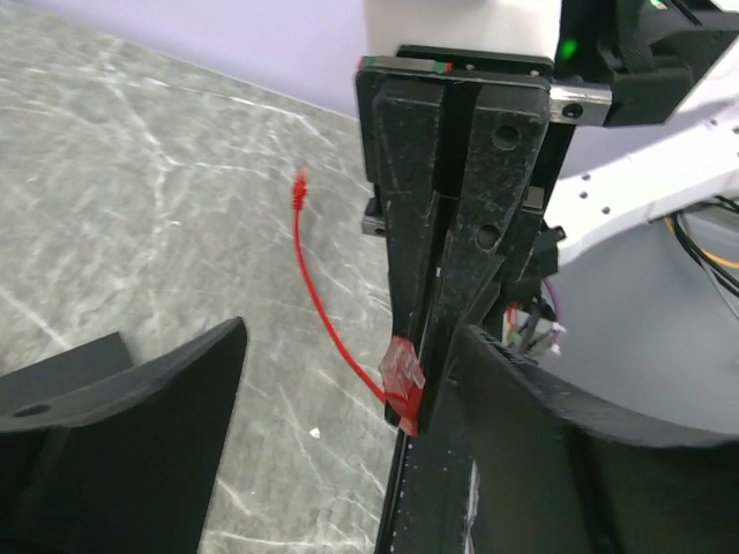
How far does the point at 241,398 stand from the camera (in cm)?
39.9

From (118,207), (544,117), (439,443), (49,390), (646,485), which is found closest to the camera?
(646,485)

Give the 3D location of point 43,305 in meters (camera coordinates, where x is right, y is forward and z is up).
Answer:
(-0.292, 0.402, -0.023)

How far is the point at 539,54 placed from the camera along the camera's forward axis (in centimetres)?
13.7

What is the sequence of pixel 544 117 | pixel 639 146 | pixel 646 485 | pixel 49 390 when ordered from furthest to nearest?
pixel 639 146 > pixel 49 390 > pixel 544 117 > pixel 646 485

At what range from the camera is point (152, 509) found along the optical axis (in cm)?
8.9

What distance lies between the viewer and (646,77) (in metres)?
0.205

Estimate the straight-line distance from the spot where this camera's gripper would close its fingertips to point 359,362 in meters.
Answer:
0.301

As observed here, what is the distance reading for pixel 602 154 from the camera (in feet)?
2.154

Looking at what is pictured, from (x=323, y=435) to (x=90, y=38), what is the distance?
1.991ft

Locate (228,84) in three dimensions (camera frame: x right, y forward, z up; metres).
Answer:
(-0.192, 0.615, 0.268)

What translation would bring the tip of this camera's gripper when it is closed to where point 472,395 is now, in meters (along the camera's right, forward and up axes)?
(0.036, -0.022, -0.015)

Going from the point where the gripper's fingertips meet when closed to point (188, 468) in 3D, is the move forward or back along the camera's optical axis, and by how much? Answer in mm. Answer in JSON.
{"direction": "back", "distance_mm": 43}

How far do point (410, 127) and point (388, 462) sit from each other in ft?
1.097

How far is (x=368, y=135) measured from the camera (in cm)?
15.8

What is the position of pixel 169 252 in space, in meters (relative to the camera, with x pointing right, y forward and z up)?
(-0.203, 0.459, 0.028)

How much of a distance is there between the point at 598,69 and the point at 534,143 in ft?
0.378

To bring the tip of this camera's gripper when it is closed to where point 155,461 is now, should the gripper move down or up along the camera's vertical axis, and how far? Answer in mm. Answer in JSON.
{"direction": "down", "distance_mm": 18}

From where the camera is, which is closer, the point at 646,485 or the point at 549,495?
the point at 646,485

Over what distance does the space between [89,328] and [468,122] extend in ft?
1.288

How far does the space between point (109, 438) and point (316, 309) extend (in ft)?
1.278

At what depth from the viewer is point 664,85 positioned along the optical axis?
0.211 m

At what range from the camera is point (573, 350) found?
510 mm

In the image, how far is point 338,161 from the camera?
58.5 cm

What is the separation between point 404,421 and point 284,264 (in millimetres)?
339

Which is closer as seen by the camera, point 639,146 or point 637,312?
point 637,312

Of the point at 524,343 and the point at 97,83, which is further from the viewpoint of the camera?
the point at 97,83
